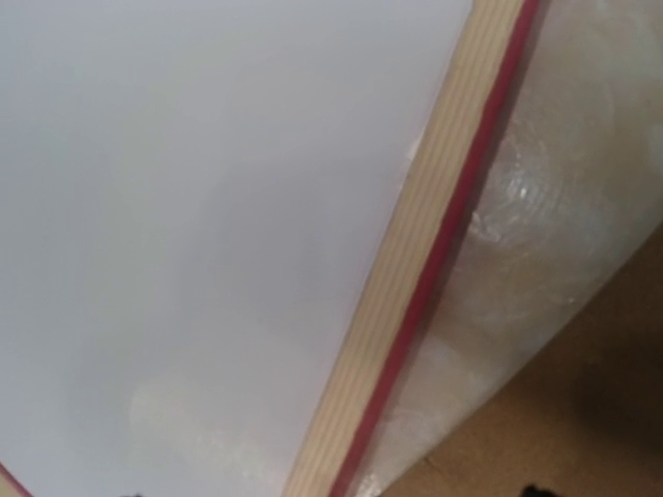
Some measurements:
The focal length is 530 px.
How much larger is the depth of pixel (85, 127) than that of pixel (645, 120)? A rough figure will do.
Answer: about 0.09 meters
Which one is deeper in the image, pixel (80, 117) or pixel (588, 193)?
Answer: pixel (80, 117)
Tell me the distance from the viewpoint to pixel (289, 341). A rough figure will do.
Answer: about 0.17 meters
I need the actual distance from pixel (30, 448) to pixel (80, 117), not the on-screen one. A rough figure will do.
Answer: about 0.16 meters
How far does pixel (593, 100) lie from the point of view of this shot? A rough figure will do.
Answer: about 0.14 meters
How far is pixel (30, 448) from where the picture was taken? A rough figure will do.
Answer: about 0.23 meters
How far off is pixel (645, 120) from pixel (85, 127)? A rough figure will do.
Answer: about 0.22 meters
